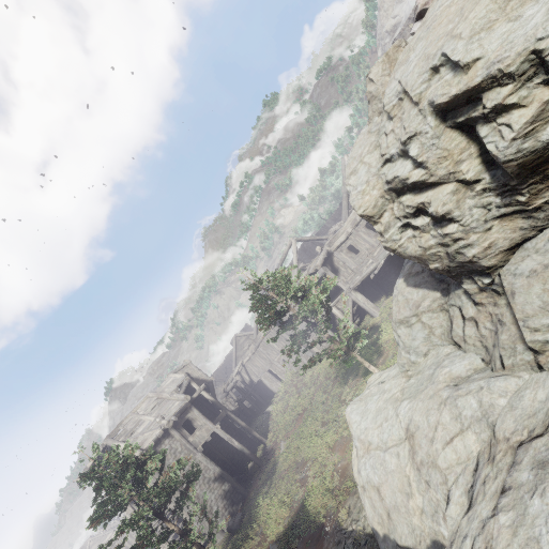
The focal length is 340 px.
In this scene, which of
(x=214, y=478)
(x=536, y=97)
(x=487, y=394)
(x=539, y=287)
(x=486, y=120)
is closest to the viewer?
(x=536, y=97)

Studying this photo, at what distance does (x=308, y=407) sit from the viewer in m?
23.9

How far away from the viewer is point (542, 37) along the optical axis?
14.2 feet

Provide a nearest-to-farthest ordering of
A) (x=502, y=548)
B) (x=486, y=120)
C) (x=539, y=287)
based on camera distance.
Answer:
(x=502, y=548)
(x=486, y=120)
(x=539, y=287)

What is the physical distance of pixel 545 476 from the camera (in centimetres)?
415

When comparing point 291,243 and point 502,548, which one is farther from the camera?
point 291,243

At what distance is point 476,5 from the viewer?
5.14 metres

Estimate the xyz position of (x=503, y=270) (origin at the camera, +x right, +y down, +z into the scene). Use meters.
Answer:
(4.15, -0.04, 6.57)

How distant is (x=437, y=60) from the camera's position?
5685 millimetres

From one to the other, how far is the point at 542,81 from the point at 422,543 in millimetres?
8112

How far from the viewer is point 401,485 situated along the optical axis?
760 centimetres

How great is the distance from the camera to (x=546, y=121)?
4.68 meters

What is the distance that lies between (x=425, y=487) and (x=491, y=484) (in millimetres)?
1991

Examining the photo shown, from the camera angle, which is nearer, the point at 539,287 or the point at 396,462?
the point at 539,287

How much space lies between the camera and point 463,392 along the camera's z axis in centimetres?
668

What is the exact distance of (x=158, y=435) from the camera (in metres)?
22.1

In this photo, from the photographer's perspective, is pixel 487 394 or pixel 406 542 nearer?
pixel 487 394

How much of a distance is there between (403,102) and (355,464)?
9832mm

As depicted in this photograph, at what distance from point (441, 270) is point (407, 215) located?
4.52ft

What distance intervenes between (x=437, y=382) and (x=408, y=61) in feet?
21.3

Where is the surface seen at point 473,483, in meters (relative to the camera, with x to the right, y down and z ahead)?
(3.28, 3.48, 5.71)

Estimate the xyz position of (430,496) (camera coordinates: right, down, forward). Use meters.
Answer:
(3.05, 4.38, 6.69)

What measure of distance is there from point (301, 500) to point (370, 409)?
7.23m
